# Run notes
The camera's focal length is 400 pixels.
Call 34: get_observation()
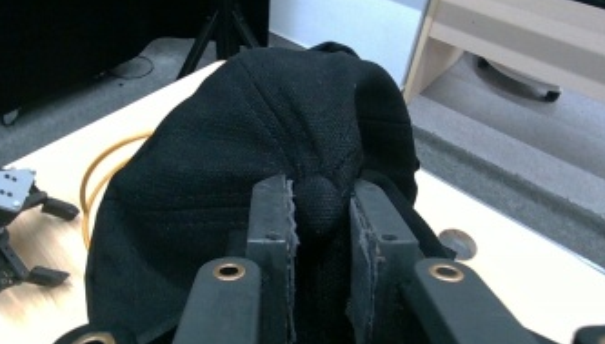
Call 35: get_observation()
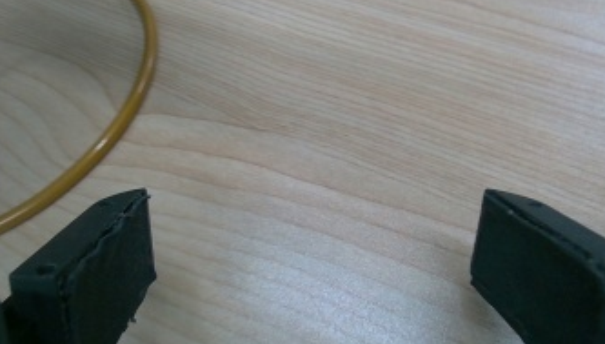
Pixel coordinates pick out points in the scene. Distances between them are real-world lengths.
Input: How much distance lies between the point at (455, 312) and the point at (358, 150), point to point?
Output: 0.056 m
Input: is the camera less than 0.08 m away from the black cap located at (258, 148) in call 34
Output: No
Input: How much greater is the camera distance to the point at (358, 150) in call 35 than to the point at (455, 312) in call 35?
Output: 0.027 m
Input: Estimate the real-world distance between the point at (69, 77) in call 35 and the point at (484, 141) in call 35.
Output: 0.160 m
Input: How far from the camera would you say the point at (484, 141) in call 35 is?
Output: 0.130 m
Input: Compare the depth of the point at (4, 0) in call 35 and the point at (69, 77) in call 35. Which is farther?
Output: The point at (4, 0) in call 35
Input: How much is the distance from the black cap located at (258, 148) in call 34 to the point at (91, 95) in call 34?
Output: 1.824 m
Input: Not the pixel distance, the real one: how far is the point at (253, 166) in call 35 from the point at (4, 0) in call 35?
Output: 0.166 m
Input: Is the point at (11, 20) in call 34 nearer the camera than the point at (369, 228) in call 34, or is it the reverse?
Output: The point at (369, 228) in call 34
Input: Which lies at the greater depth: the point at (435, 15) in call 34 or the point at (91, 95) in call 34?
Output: The point at (91, 95) in call 34
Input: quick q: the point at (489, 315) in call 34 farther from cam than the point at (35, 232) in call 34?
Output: No
